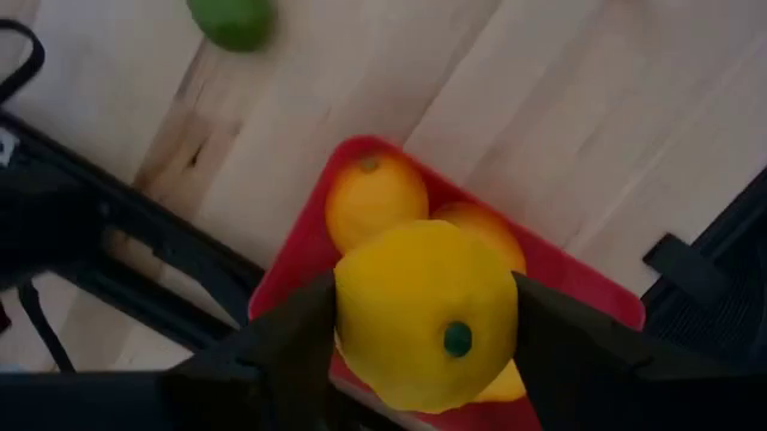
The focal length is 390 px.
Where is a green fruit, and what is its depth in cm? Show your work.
Location: (235, 22)
Edges: (199, 25), (272, 25)
Size in pixels = 272 - 199 = 73 px
Physical size ≈ 3.8 cm
Depth = focal length × physical size / size in pixels = 390 × 3.8 / 73 = 20.3 cm
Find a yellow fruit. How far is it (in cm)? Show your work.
Location: (424, 281)
Edges: (336, 320), (516, 313)
Size in pixels = √((516 - 336)² + (320 - 313)²) = 180 px
Physical size ≈ 4.3 cm
Depth = focal length × physical size / size in pixels = 390 × 4.3 / 180 = 9.3 cm
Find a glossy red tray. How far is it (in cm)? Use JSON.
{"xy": [307, 256], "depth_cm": 23.0}
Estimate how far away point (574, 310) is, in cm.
7.7
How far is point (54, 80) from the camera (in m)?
0.243
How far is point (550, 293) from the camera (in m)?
0.087
